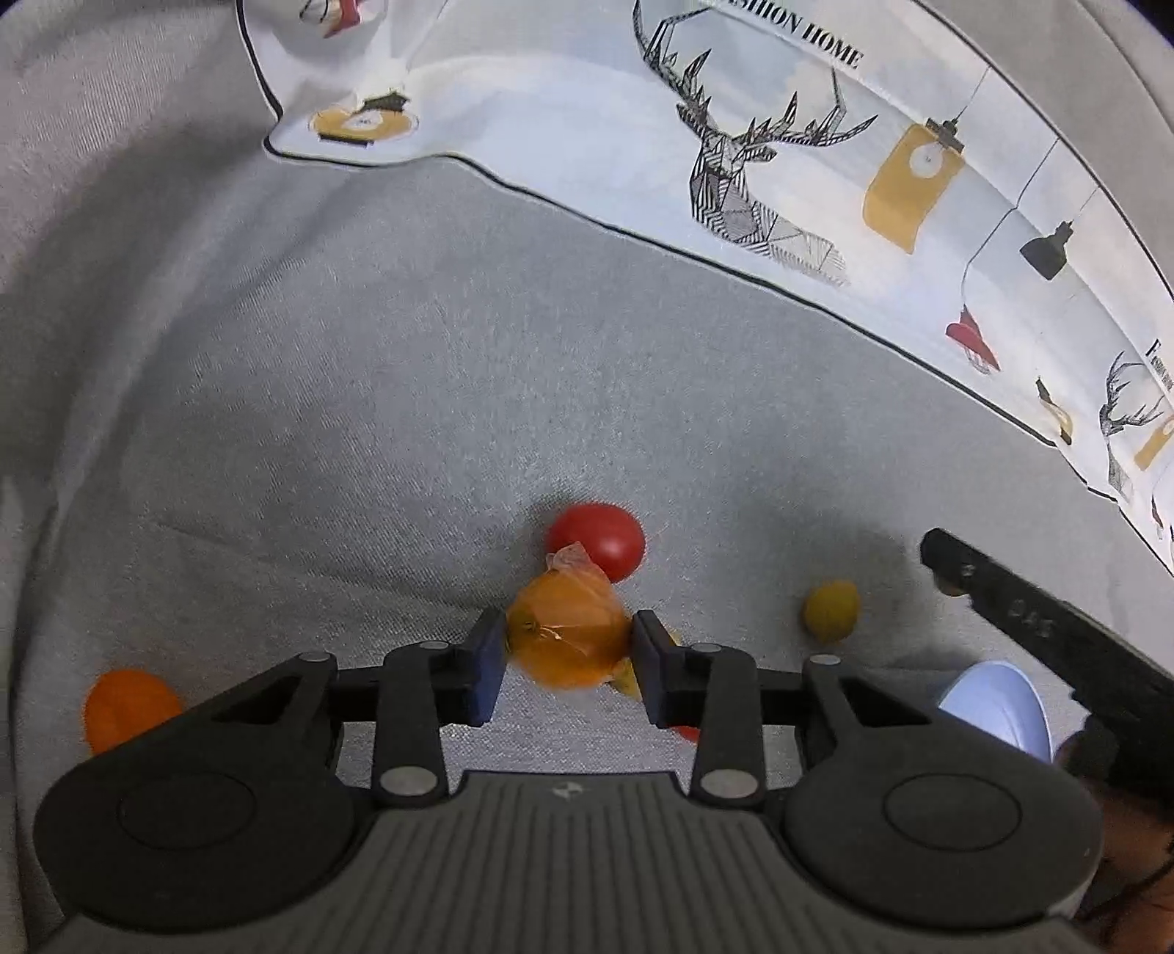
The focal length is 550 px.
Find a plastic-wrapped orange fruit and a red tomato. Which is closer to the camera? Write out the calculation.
Plastic-wrapped orange fruit: pixel (567, 637), depth ≈ 13.6 cm
Red tomato: pixel (599, 540), depth ≈ 18.3 cm
Depths: 13.6 < 18.3
Answer: plastic-wrapped orange fruit
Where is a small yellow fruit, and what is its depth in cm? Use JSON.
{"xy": [831, 610], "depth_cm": 21.9}
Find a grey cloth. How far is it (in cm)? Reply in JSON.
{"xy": [367, 412], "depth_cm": 19.5}
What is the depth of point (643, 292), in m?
0.259
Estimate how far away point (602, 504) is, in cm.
19.0
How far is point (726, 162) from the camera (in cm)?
31.9
